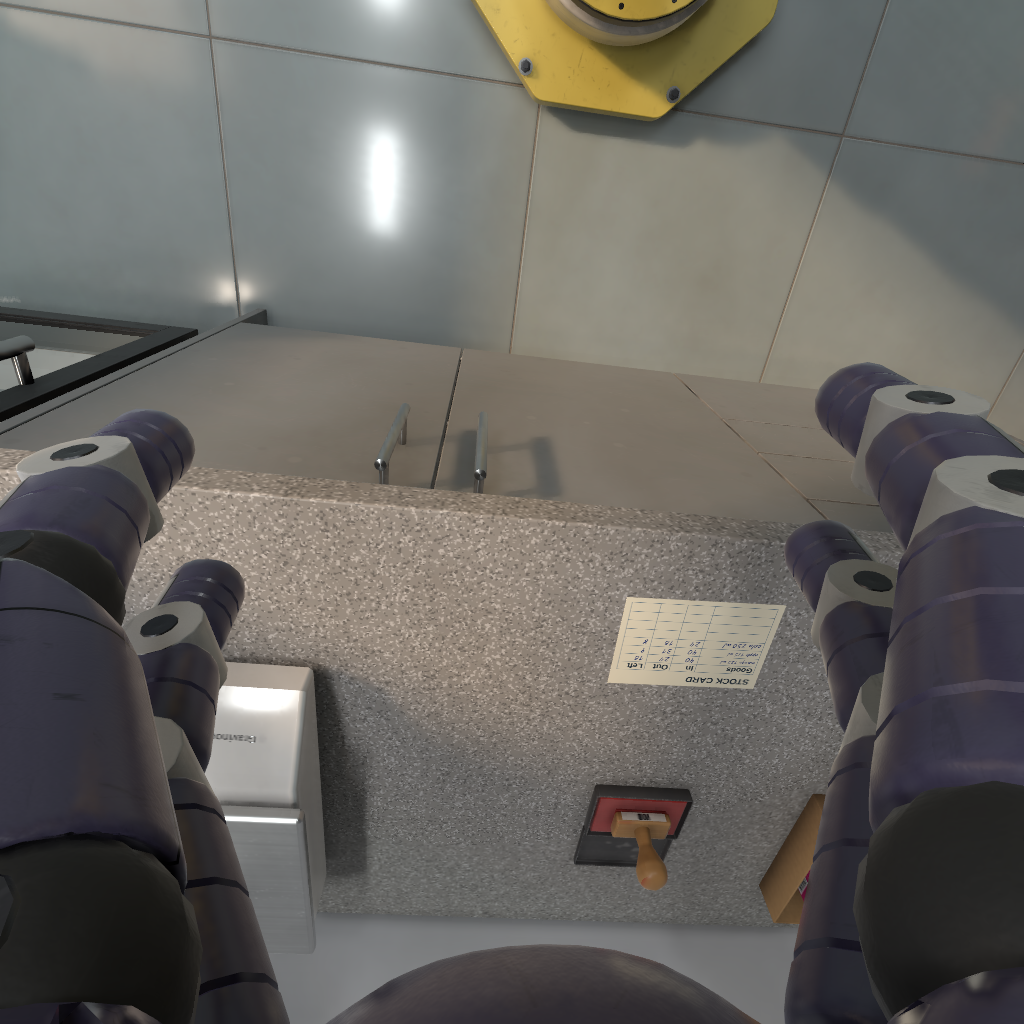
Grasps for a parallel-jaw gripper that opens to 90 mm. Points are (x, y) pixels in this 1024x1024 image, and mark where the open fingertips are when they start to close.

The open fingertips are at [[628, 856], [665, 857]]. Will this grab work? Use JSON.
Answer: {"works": true}

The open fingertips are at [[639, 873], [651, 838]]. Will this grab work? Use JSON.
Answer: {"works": true}

